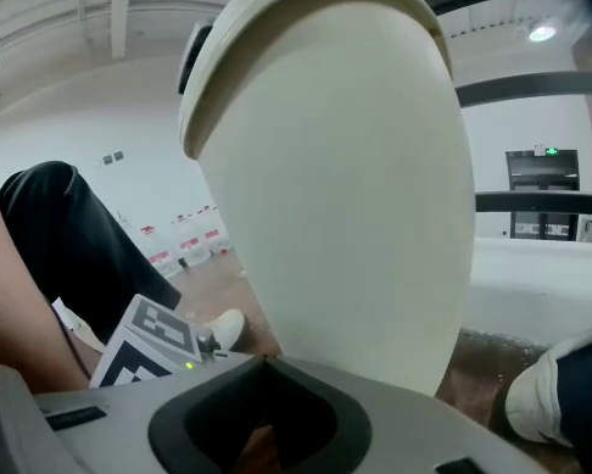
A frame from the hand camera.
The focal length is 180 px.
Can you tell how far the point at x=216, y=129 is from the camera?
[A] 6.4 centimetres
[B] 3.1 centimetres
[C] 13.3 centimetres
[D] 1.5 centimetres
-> [C]
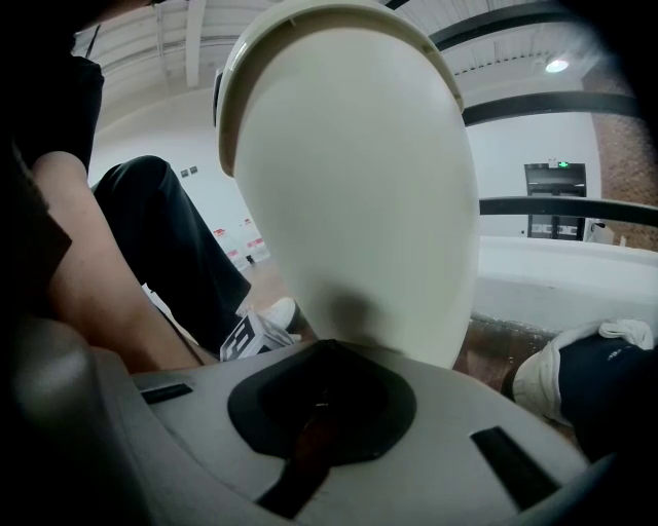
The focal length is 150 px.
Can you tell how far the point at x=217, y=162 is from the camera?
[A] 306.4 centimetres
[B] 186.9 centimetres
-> [B]
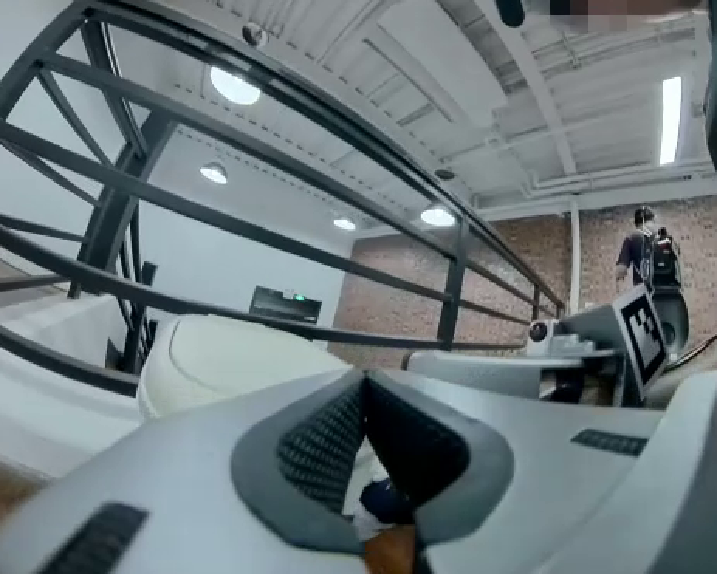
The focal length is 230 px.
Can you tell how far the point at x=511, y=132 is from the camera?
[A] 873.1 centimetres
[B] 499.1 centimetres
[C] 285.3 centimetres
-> [C]
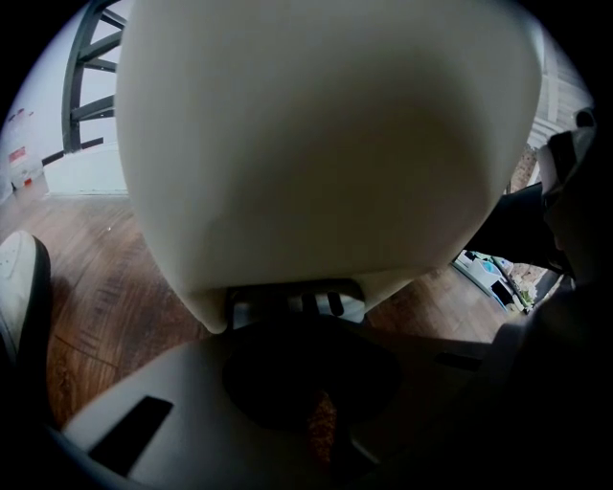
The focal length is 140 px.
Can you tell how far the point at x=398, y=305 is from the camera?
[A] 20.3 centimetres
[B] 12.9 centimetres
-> [A]
